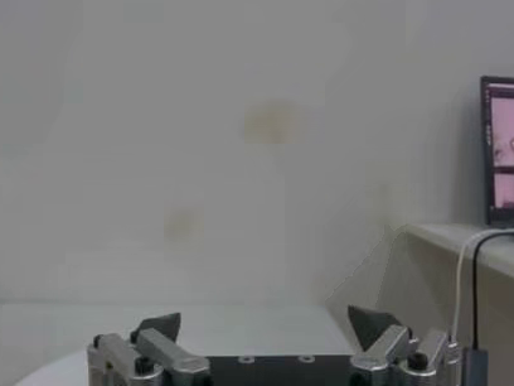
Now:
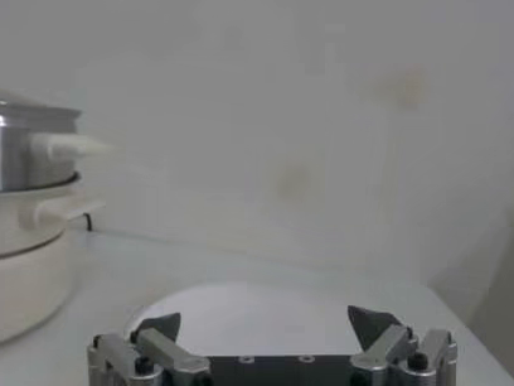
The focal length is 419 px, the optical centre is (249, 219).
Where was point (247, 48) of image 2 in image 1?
[113, 99]
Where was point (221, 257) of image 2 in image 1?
[114, 312]
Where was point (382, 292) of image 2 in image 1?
[277, 321]
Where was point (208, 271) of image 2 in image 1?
[97, 330]
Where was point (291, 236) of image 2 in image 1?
[185, 278]
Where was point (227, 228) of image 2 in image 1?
[119, 280]
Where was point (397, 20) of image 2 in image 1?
[253, 62]
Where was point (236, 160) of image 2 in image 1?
[118, 211]
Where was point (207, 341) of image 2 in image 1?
out of view
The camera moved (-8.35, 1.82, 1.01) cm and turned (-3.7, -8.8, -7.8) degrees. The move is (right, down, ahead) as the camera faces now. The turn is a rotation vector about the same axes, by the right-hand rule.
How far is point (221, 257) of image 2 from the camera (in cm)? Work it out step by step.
Same point in image 1: (114, 312)
Lens distortion: small
With the camera's turn undone = (114, 312) rotated by (3.7, 8.8, 7.8) degrees = (174, 267)
Disparity in x = 174 − 221 = -47 px
Pixels from centre = 174 − 249 = -75 px
Depth = (focal length × move right − pixels from centre × move ahead) / disparity = (419 × (-8.35) − (-75) × 1.01) / (-47) = (-3498.65 − (-75.75)) / (-47) = -3422.9 / (-47) = 72.8 cm
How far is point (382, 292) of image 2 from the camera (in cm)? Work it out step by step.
Same point in image 1: (277, 321)
Lens distortion: small
With the camera's turn undone = (277, 321) rotated by (3.7, 8.8, 7.8) degrees = (329, 302)
Disparity in x = 329 − 382 = -53 px
Pixels from centre = 329 − 249 = 80 px
Depth = (focal length × move right − pixels from centre × move ahead) / disparity = (419 × (-8.35) − 80 × 1.01) / (-53) = (-3498.65 − 80.8) / (-53) = -3579.45 / (-53) = 67.5 cm
